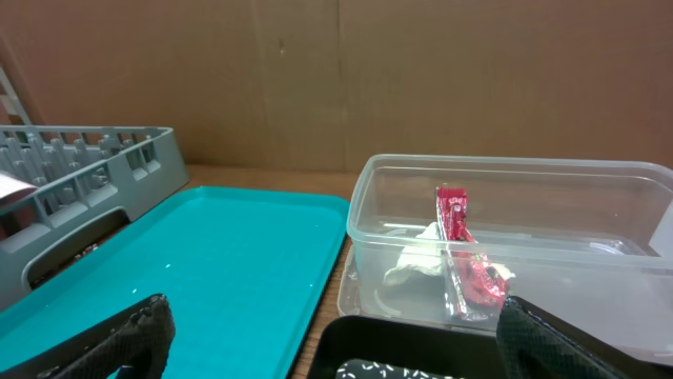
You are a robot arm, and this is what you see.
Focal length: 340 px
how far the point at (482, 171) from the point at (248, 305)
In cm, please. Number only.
30

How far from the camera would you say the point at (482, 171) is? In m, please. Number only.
0.40

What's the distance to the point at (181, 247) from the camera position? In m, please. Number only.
0.44

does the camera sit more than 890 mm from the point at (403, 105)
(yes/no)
No

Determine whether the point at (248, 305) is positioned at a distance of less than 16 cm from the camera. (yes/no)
No

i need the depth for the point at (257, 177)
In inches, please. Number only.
25

